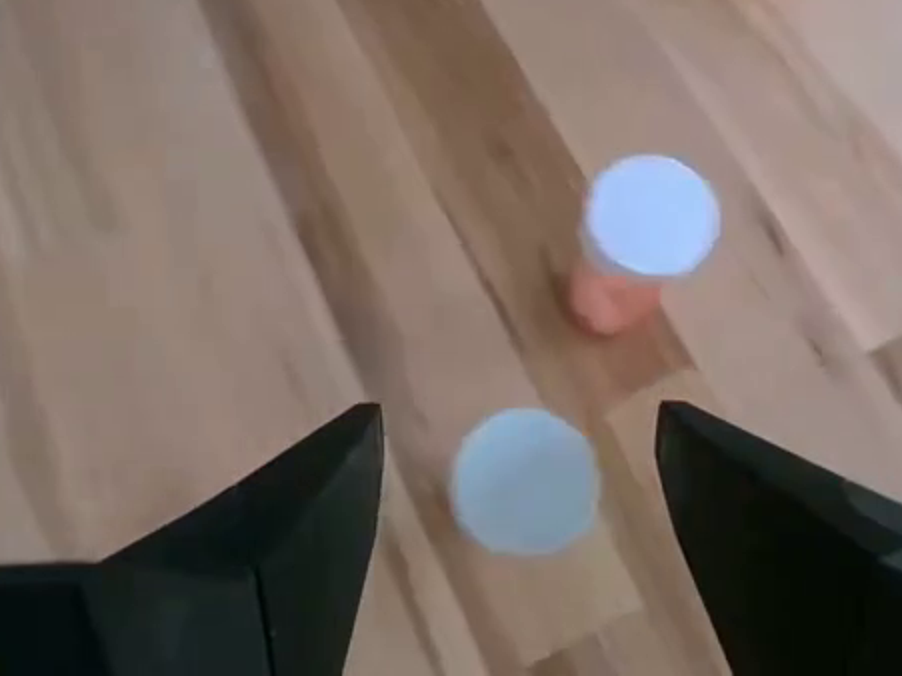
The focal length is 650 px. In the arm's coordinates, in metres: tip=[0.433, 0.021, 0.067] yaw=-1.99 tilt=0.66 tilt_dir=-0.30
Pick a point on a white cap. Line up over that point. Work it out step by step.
White cap: pixel (527, 477)
Where the gripper would land: (534, 431)
Offset right in the image ≈ -0.001 m
Offset up in the image ≈ -0.008 m
Image right, in the arm's axes = (cos(yaw), sin(yaw)) = (cos(-1.99), sin(-1.99)) = (-0.407, -0.913)
Image up, in the arm's axes = (-sin(yaw), cos(yaw)) = (0.913, -0.407)
Move = offset right · image right + offset up · image up = -0.001 · (-0.407, -0.913) + (-0.008) · (0.913, -0.407) = (-0.007, 0.004) m
New position = tip + move = (0.433, 0.021) + (-0.007, 0.004) = (0.426, 0.025) m
Distance to move = √((-0.007)² + 0.004²) = 0.008 m
Lined up before moving (within 0.02 m)? 0.008 < 0.02, so yes
